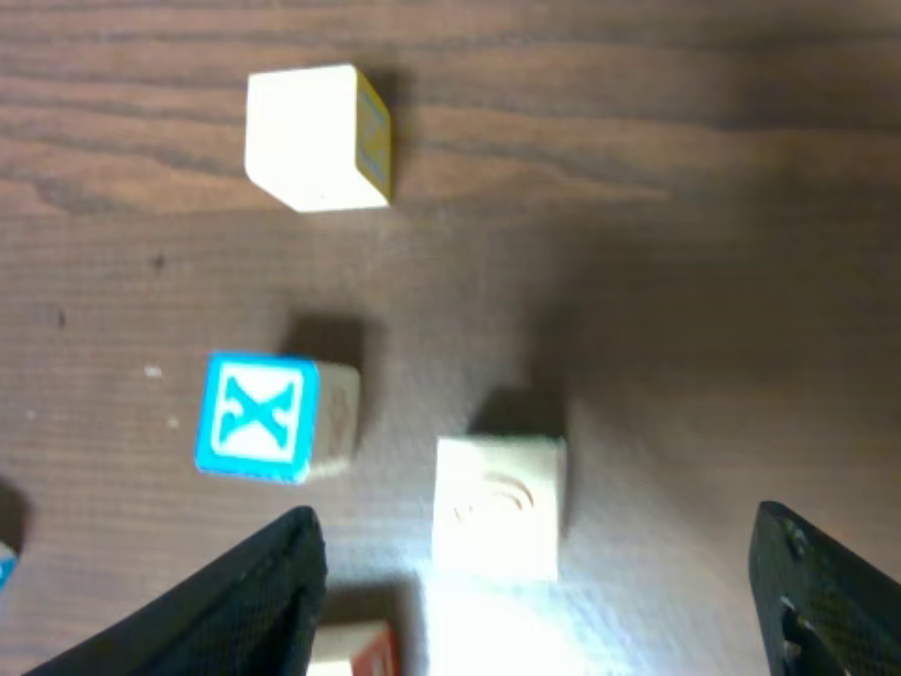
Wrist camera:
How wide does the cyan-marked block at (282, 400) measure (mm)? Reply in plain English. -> The real-world width of the cyan-marked block at (282, 400) is close to 40 millimetres.
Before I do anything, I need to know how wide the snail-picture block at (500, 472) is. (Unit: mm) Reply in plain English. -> The real-world width of the snail-picture block at (500, 472) is close to 31 millimetres.
